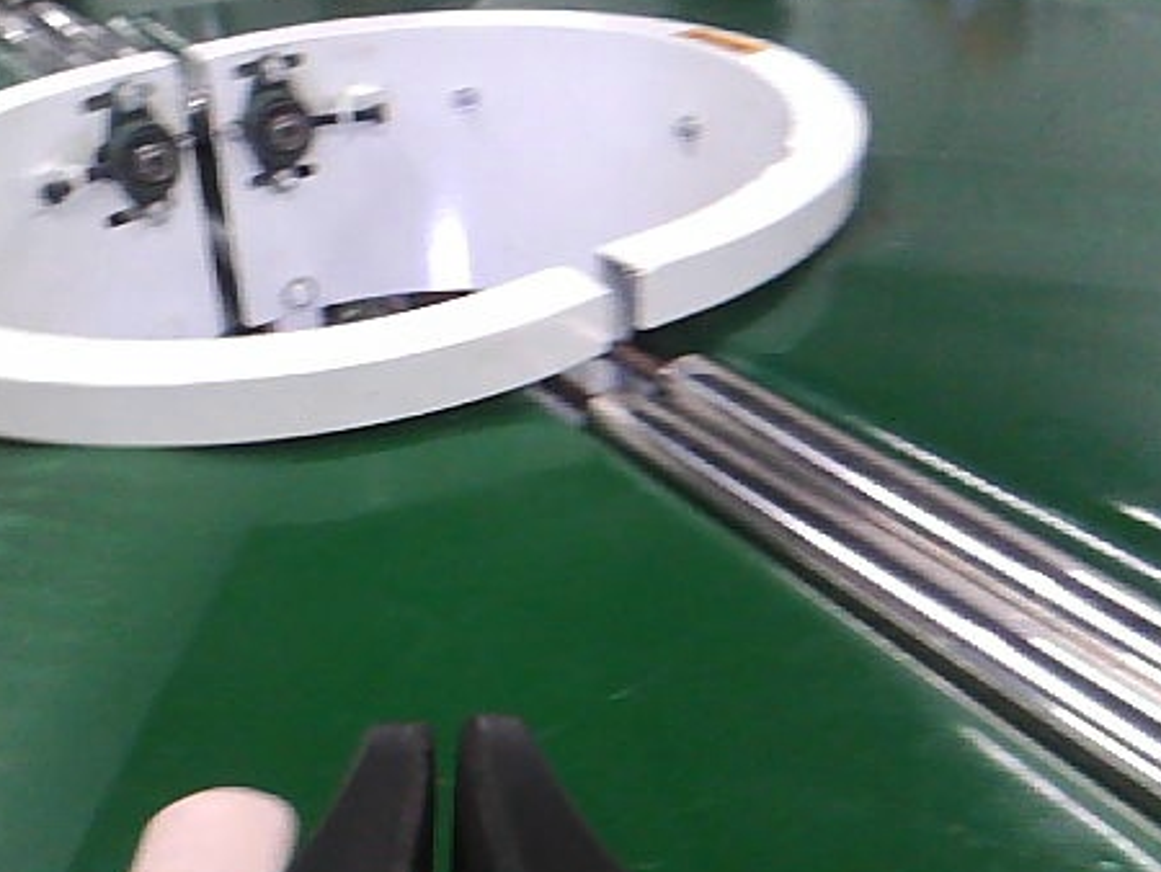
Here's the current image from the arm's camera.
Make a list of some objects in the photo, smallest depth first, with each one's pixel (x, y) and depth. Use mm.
black metal knob: [143, 156]; 964 mm
black metal knob: [277, 127]; 1019 mm

